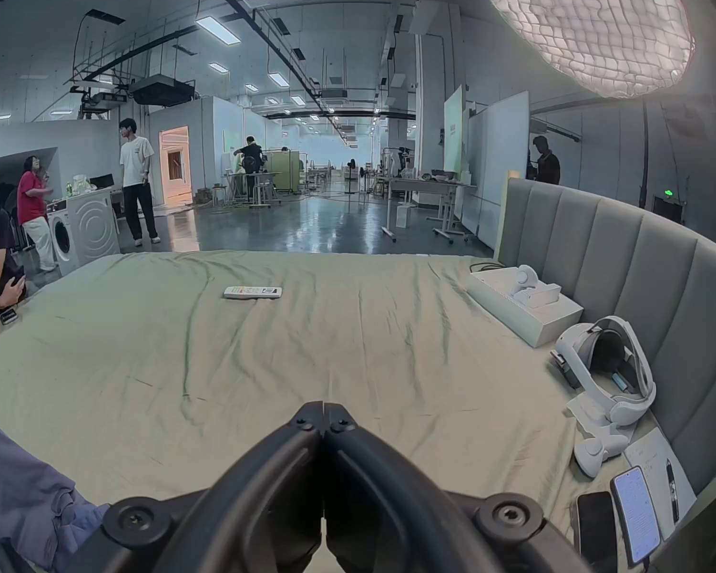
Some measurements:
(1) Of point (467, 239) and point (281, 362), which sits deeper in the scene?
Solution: point (467, 239)
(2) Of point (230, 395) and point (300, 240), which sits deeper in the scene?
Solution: point (300, 240)
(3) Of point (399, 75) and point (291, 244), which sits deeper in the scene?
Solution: point (399, 75)
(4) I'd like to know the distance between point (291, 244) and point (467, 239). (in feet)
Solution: 7.8
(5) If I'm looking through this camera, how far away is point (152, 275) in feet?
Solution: 2.6
